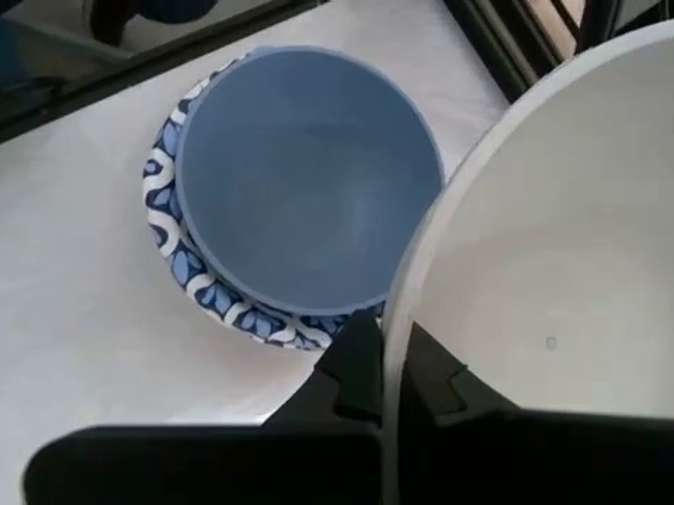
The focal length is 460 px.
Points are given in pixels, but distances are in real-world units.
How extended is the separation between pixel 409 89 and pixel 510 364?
1.039 feet

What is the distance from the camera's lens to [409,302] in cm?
8.4

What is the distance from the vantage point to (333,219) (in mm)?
306

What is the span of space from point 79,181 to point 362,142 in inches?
7.32

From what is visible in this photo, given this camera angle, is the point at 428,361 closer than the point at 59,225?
Yes

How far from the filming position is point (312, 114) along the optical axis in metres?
0.297

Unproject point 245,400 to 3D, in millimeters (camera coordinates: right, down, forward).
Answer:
(-64, 103, 312)

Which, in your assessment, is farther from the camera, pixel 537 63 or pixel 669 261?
pixel 537 63

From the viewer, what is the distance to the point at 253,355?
0.318 m

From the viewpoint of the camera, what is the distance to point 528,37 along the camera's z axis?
43.5 centimetres

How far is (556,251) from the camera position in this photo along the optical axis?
13.0cm

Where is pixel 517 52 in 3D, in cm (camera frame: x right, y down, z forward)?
(17.1, -18.9, 43.1)

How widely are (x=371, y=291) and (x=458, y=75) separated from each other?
259 mm

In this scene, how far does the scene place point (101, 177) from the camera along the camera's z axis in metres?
0.291

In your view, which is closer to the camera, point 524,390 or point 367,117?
point 524,390

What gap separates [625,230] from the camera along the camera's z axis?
5.22 inches

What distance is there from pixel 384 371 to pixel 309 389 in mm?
18
